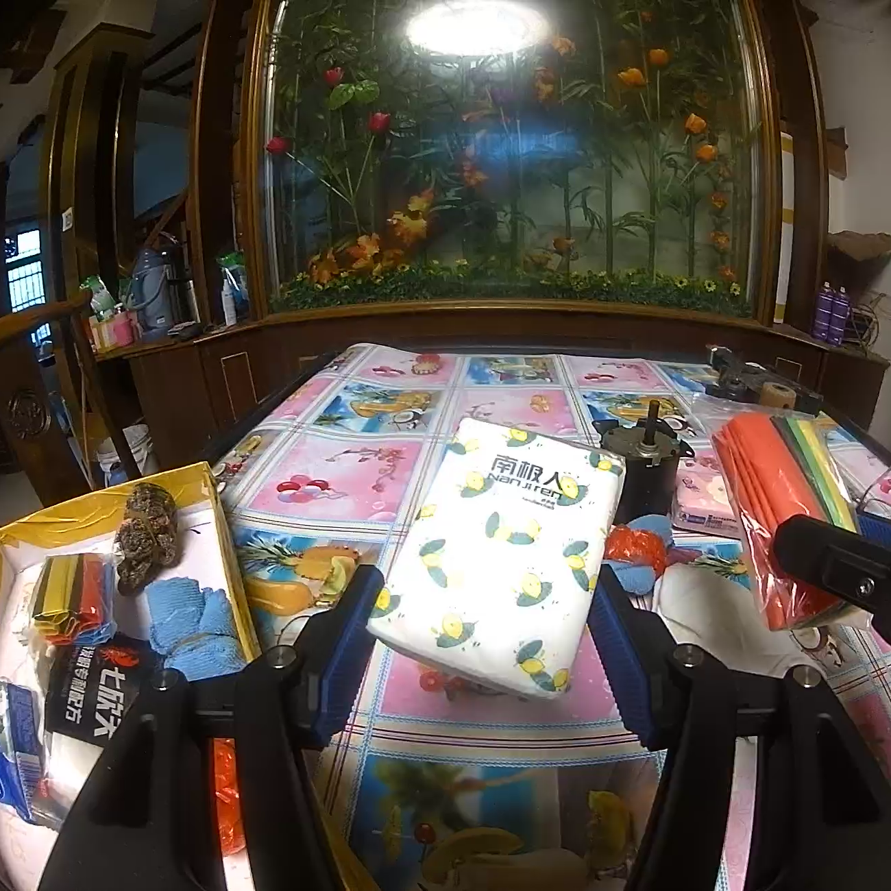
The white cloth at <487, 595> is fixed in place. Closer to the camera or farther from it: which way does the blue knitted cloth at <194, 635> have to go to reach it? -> Closer.
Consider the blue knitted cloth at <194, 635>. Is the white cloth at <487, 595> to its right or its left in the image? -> Right.
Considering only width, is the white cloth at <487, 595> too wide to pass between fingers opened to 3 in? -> No.
